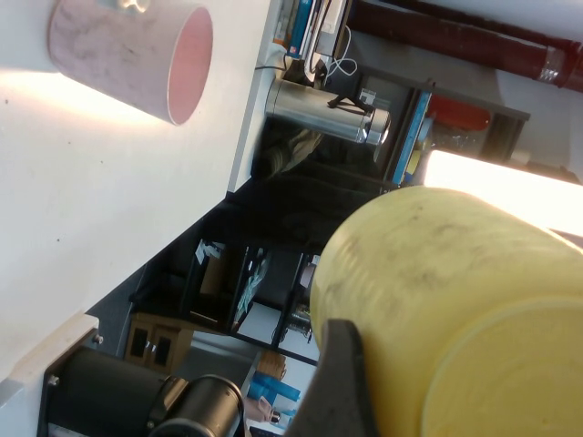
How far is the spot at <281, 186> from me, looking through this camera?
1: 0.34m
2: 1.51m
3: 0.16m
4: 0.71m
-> 2
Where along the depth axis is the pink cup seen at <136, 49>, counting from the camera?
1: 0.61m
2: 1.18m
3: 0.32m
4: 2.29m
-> 3
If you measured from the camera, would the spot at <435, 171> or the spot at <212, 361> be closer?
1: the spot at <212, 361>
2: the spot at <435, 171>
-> 2
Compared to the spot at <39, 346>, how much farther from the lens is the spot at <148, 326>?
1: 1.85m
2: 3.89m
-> 1
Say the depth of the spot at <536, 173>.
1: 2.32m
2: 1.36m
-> 2
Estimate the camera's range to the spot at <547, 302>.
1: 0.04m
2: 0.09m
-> 2
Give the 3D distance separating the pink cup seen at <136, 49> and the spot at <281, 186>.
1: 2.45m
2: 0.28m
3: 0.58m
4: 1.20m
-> 4
